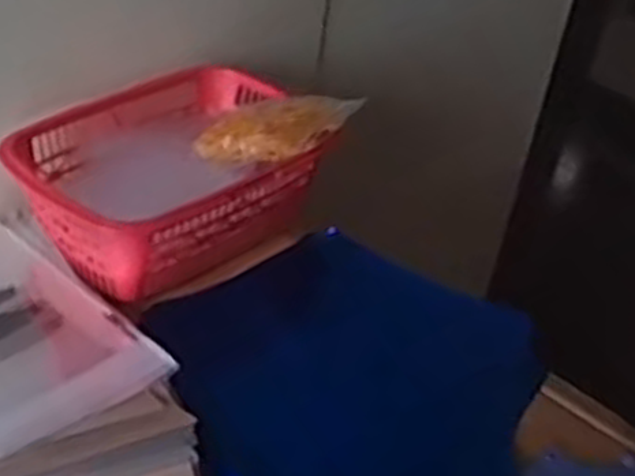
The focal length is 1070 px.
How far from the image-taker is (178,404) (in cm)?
63.7

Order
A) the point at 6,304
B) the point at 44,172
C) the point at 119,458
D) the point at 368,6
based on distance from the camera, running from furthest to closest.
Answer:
the point at 368,6, the point at 44,172, the point at 6,304, the point at 119,458

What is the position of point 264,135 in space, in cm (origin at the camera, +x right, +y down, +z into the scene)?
(-3.8, -7.4, 77.0)

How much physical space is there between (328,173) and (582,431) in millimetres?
879

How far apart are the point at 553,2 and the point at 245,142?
2.195ft

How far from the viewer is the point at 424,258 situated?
1563mm

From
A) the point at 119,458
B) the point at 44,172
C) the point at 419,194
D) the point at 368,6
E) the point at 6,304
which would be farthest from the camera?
the point at 419,194

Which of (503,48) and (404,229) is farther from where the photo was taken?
(404,229)

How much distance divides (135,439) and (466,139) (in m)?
0.912

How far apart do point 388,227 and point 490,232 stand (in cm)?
14.6

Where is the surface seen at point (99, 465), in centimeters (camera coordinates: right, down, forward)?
(-12.1, 12.6, 58.4)

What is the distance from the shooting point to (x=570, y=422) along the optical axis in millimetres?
681

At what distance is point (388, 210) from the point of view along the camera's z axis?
1530 millimetres

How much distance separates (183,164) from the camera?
2.611 feet

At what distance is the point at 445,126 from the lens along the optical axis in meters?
1.414

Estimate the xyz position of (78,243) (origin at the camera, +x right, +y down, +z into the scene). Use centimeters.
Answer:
(-15.7, 0.4, 69.6)

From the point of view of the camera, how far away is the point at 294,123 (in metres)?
0.771

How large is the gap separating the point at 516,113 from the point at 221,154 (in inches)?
26.99

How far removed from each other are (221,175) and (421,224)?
77.8 centimetres

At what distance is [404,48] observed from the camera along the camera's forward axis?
1.310 m

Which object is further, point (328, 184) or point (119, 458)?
point (328, 184)

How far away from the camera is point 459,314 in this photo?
77.6 cm
